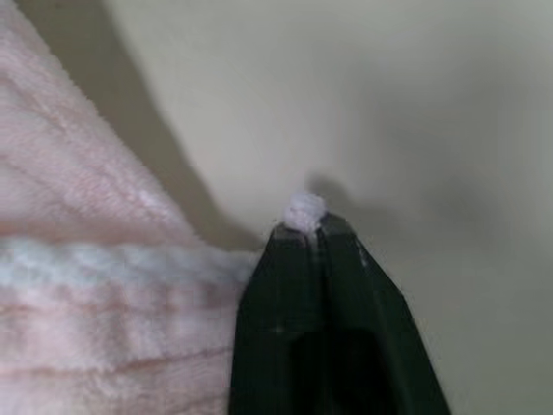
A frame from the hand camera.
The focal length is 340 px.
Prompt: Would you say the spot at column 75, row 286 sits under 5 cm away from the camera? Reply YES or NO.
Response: NO

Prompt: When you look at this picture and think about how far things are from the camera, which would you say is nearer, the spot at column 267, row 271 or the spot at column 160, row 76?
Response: the spot at column 267, row 271

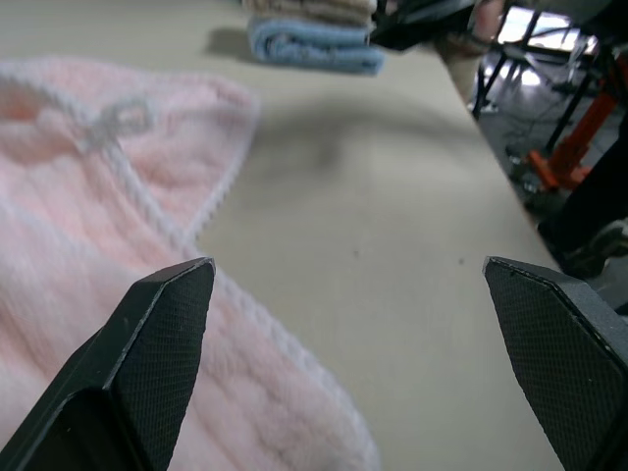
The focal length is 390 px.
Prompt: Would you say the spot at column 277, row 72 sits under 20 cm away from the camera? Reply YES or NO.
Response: NO

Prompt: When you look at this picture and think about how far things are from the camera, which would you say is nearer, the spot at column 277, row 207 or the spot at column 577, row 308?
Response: the spot at column 577, row 308

